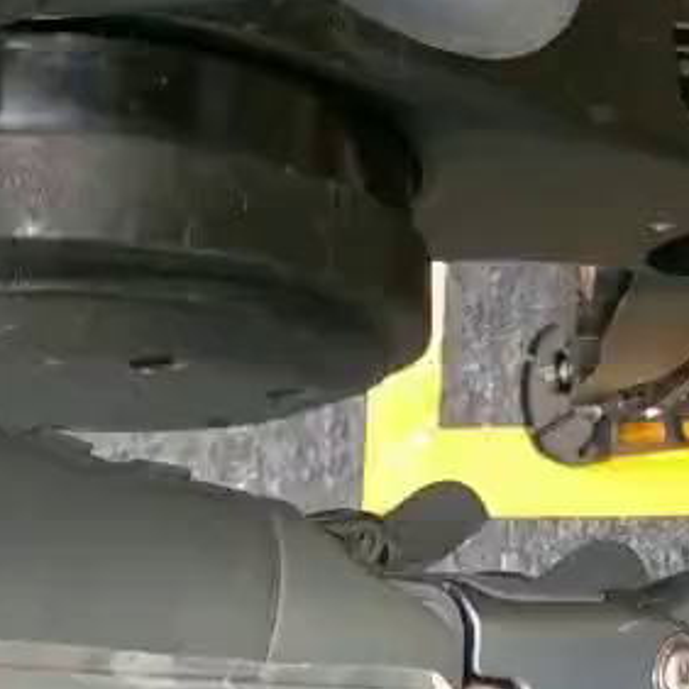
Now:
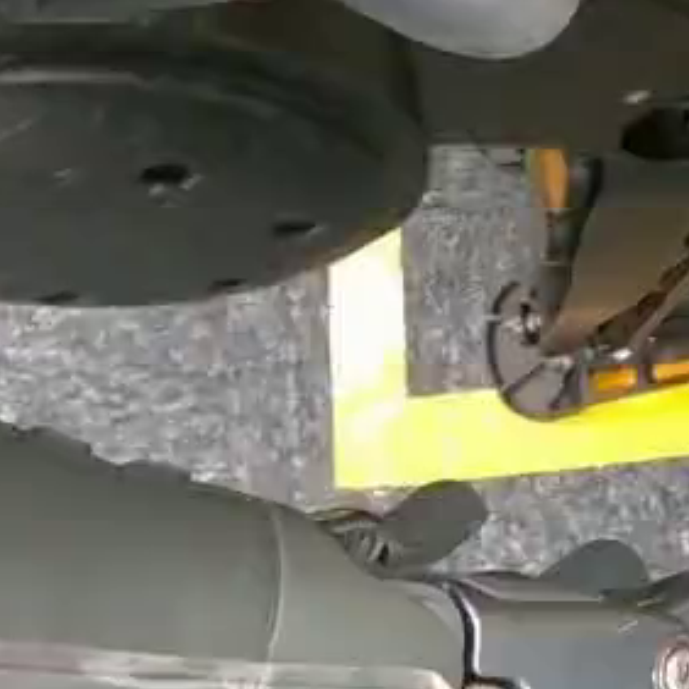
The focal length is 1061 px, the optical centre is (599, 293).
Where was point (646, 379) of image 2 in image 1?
[676, 435]
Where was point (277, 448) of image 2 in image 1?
[309, 465]
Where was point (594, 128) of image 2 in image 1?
[616, 250]
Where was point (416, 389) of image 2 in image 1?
[448, 421]
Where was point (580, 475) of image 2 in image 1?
[602, 523]
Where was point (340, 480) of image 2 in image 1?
[367, 503]
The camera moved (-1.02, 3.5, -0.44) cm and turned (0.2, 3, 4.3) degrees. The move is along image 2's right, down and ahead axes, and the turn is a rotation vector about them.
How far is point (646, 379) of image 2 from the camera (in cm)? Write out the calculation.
Same point in image 1: (676, 435)
Lens distortion: small
Corrected for the turn = (676, 435) rotated by (-0.2, -3, -4.3) degrees = (631, 434)
Disparity in y = 434 - 379 = 55 px
Pixels from centre = 434 - 293 = 141 px
Depth = (focal length * move down - pixels from centre * move ahead) / disparity = (1061 * 3.5 - 141 * (-0.44)) / 55 = (3713.5 - (-62.04)) / 55 = 3775.54 / 55 = 68.6 cm
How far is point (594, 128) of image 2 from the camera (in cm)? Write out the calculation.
Same point in image 1: (616, 250)
Lens distortion: small
Corrected for the turn = (616, 250) rotated by (-0.2, -3, -4.3) degrees = (557, 255)
Disparity in y = 255 - 128 = 127 px
Pixels from centre = 255 - 293 = -38 px
Depth = (focal length * move down - pixels from centre * move ahead) / disparity = (1061 * 3.5 - (-38) * (-0.44)) / 127 = (3713.5 - 16.72) / 127 = 3696.78 / 127 = 29.1 cm
